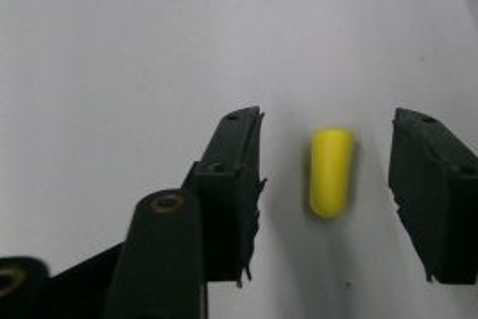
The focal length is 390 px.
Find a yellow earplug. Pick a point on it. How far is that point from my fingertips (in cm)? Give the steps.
Where the fingertips would meet: at (318, 131), depth: about 11.2 cm
Yellow earplug: at (332, 140), depth: about 11.0 cm
Ahead = object depth - fingertip depth = 11.0 - 11.2 = -0.2 cm
Right of the fingertips: about 0.4 cm
Down from the fingertips: about 0.2 cm
Total distance = sqrt(ahead^2 + right^2 + down^2) = sqrt((-0.2)^2 + 0.4^2 + 0.2^2) = 0.5 cm
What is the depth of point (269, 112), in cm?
12.6
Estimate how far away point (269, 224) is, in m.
0.117
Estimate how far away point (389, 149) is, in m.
0.121
